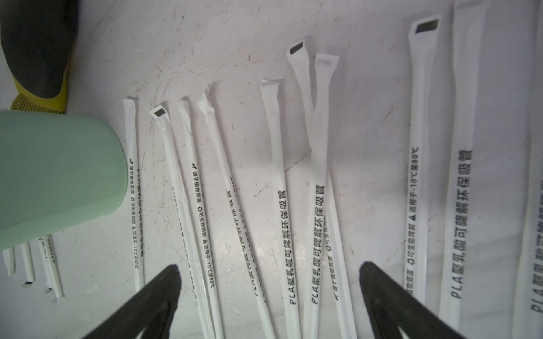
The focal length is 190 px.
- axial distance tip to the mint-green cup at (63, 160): 7.5 cm
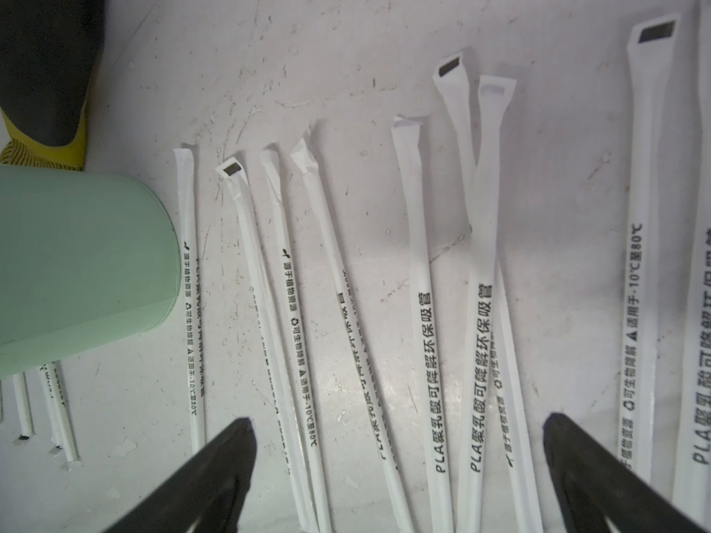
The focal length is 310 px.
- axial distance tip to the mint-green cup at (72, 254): 7.4 cm
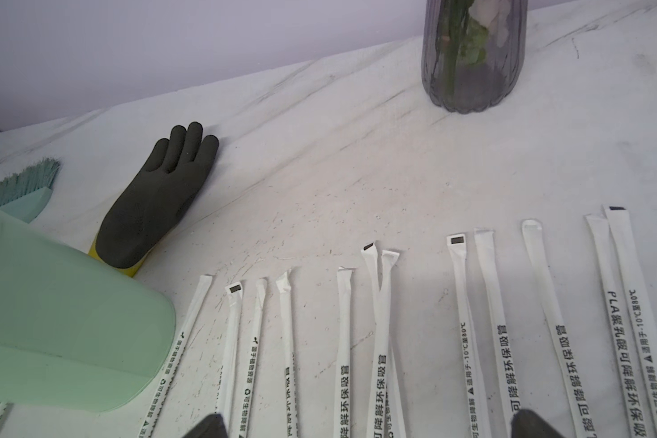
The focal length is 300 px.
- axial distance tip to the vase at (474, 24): 25.8 cm
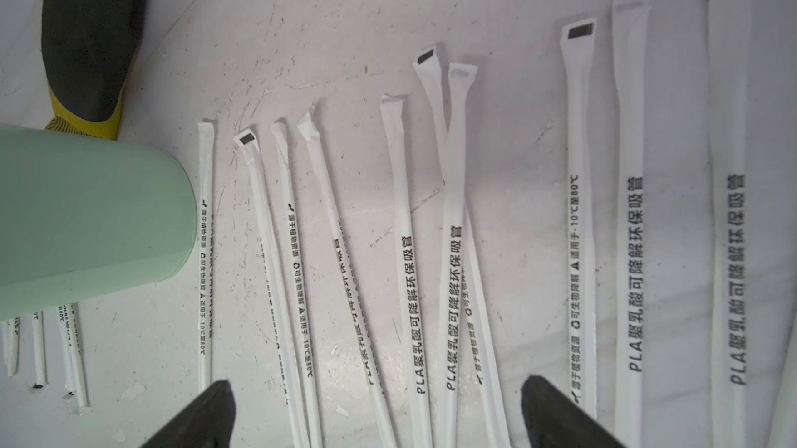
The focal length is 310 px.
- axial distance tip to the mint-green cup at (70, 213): 8.5 cm
